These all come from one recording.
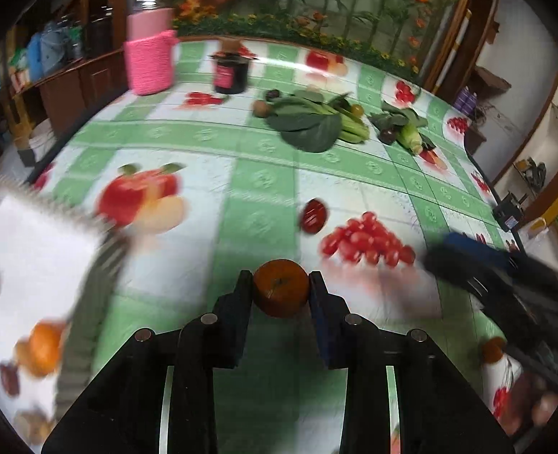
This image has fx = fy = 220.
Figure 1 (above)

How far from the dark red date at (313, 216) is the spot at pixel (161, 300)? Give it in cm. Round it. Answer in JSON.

{"result_cm": 12}

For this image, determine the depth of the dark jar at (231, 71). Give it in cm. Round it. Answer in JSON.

{"result_cm": 26}

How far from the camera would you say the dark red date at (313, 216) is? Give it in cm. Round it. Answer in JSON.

{"result_cm": 16}

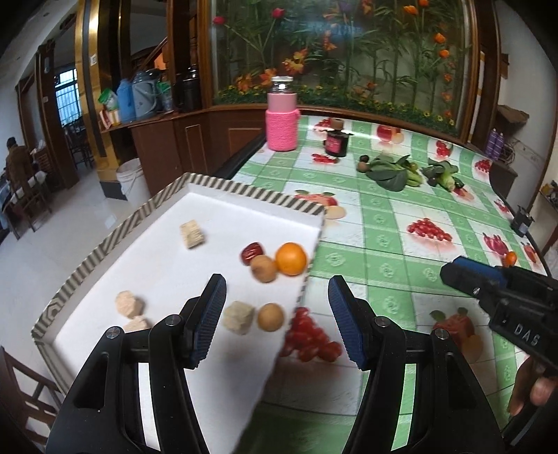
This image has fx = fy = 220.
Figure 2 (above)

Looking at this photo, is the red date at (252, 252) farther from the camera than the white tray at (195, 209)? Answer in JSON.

{"result": false}

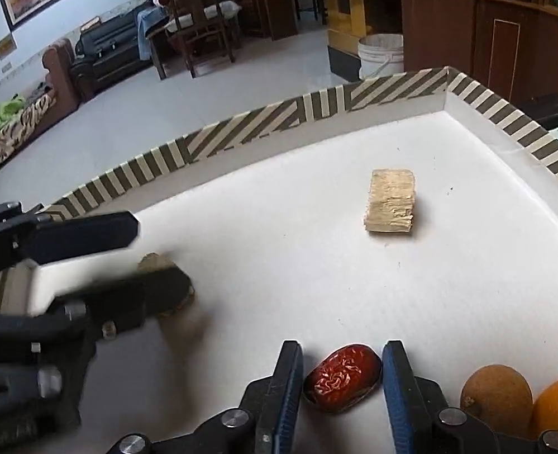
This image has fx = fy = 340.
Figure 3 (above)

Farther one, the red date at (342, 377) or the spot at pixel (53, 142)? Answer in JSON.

{"result": "spot at pixel (53, 142)"}

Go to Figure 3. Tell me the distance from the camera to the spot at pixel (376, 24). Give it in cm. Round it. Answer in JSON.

{"result_cm": 167}

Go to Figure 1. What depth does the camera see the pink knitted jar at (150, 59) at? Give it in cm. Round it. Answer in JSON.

{"result_cm": 22}

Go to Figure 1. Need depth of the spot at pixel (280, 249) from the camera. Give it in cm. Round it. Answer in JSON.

{"result_cm": 16}

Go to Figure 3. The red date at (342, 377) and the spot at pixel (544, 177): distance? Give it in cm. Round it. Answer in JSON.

{"result_cm": 15}

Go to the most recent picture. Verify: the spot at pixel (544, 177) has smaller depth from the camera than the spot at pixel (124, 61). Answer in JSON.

{"result": true}

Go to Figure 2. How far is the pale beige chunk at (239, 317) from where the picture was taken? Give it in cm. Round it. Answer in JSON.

{"result_cm": 17}

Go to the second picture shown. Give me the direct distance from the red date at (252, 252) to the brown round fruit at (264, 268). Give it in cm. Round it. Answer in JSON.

{"result_cm": 3}

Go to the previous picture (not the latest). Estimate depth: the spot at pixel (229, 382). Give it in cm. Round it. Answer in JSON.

{"result_cm": 14}

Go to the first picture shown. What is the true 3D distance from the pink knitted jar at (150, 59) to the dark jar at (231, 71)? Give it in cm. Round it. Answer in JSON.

{"result_cm": 13}

